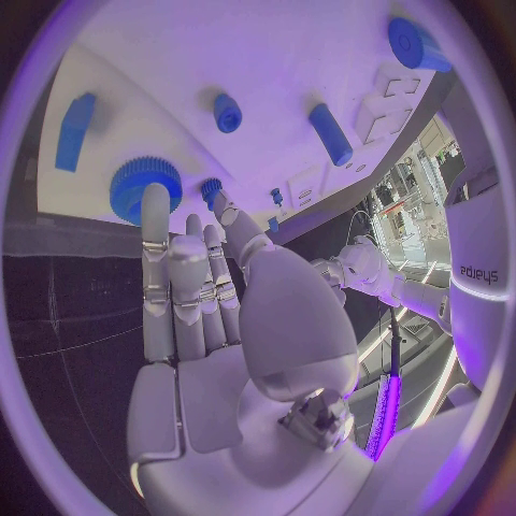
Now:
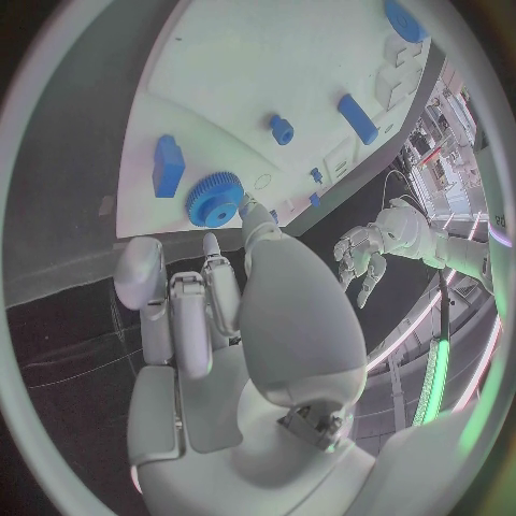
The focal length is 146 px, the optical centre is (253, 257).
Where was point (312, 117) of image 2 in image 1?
[275, 117]
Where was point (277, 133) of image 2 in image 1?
[218, 113]
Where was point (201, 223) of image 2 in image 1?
[124, 217]
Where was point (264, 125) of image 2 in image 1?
[207, 105]
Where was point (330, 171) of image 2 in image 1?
[293, 197]
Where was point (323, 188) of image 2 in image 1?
[283, 214]
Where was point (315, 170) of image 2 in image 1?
[276, 190]
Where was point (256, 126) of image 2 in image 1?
[195, 103]
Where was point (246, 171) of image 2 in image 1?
[188, 167]
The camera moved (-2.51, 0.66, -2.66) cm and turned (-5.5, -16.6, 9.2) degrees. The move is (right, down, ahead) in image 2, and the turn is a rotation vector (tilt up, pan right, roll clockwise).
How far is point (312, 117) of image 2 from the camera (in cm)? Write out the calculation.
Same point in image 1: (275, 117)
Lens distortion: too large to triangulate
Depth ≈ 9.4 cm
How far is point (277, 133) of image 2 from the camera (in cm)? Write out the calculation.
Same point in image 1: (218, 113)
Lens distortion: too large to triangulate
Depth ≈ 8.1 cm
